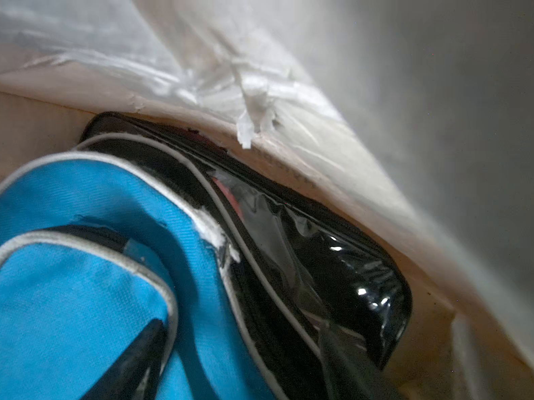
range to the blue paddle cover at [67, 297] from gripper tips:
7.6 centimeters.
